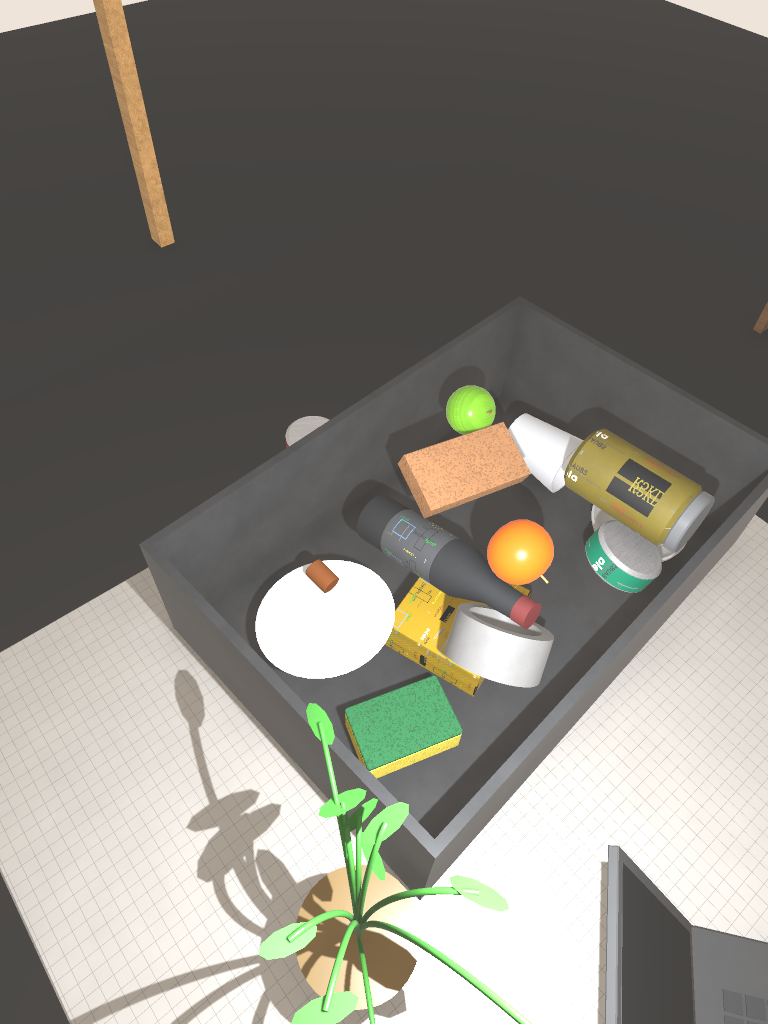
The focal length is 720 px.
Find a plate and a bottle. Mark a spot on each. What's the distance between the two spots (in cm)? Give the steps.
Plate: pixel (325, 621), depth ≈ 82.3 cm
Bottle: pixel (441, 559), depth ≈ 77.3 cm
Gap across the image ≈ 14.8 cm
Depth gap = 82.3 − 77.3 = 5.0 cm
Straight-line distance = √(gap across the image² + depth gap²) = √(14.8² + 5.0²) = 15.6 cm
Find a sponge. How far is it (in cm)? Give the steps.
Location: (403, 726)
Edges: (354, 745), (451, 707)
Apparent size = √((451 − 354)² + (745 − 707)²) = 104 px
Physical size ≈ 10.8 cm
Depth = focal length × physical size ÷ apparent size = 720 × 10.8 ÷ 104 = 74.8 cm
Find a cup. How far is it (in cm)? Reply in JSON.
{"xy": [544, 449], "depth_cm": 94.3}
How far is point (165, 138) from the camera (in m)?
3.296
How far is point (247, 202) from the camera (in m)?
2.980
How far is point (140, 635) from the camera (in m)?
0.840
